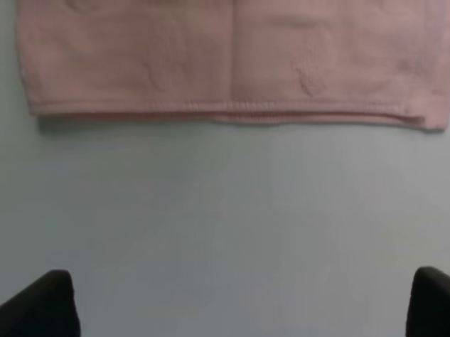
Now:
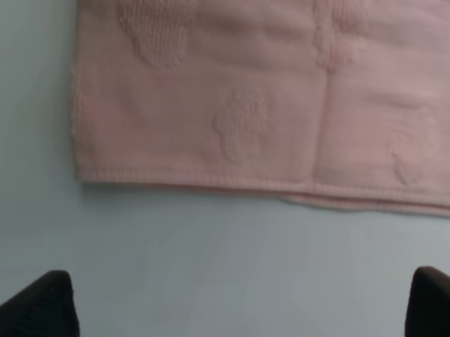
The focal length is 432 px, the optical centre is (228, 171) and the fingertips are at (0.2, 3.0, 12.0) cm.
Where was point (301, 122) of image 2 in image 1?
[215, 49]
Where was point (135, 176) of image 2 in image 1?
[79, 108]
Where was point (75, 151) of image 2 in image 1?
[27, 91]
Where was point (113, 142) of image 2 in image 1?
[56, 80]
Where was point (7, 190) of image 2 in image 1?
out of view
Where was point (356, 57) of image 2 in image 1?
out of view
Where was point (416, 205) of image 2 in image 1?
[325, 114]
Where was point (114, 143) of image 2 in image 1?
[57, 81]
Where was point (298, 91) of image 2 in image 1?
[209, 22]
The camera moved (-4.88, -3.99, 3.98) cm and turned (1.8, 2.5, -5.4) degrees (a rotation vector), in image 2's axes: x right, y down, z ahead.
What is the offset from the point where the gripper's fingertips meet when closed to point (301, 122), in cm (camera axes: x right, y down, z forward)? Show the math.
Same point in image 1: (215, 49)
Lens distortion: small
With the camera's turn undone = (215, 49) rotated by (-1.8, -2.5, 5.4) degrees = (207, 62)
Disparity in x = 207 - 301 = -94 px
Pixels from centre = 207 - 228 = -21 px
Depth = (focal length · move right - pixels from centre · move ahead) / disparity = (432 · (-4.88) - (-21) · 3.98) / (-94) = (-2108.16 - (-83.58)) / (-94) = -2024.58 / (-94) = 21.5 cm
Right of the camera = (x - centre x) · depth / focal length = (301 - 228) · 21.5 / 432 = 3.6 cm
Down from the camera = (y - centre y) · depth / focal length = (122 - 171) · 21.5 / 432 = -2.4 cm
Offset = (right, down, depth) - fingertips = (3.6, -2.4, 21.5) - (0.2, 3.0, 12.0) = (3.4, -5.4, 9.5) cm
Between the fingers? no
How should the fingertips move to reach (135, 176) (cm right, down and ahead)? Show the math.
Same point in image 1: (79, 108)
Lens distortion: small
With the camera's turn undone = (79, 108) rotated by (-1.8, -2.5, 5.4) degrees = (64, 106)
Disparity in x = 64 - 135 = -71 px
Pixels from centre = 64 - 228 = -164 px
Depth = (focal length · move right - pixels from centre · move ahead) / disparity = (432 · (-4.88) - (-164) · 3.98) / (-71) = (-2108.16 - (-652.72)) / (-71) = -1455.44 / (-71) = 20.5 cm
Right of the camera = (x - centre x) · depth / focal length = (135 - 228) · 20.5 / 432 = -4.4 cm
Down from the camera = (y - centre y) · depth / focal length = (176 - 171) · 20.5 / 432 = 0.2 cm
Offset = (right, down, depth) - fingertips = (-4.4, 0.2, 20.5) - (0.2, 3.0, 12.0) = (-4.6, -2.8, 8.5) cm
Between the fingers? no
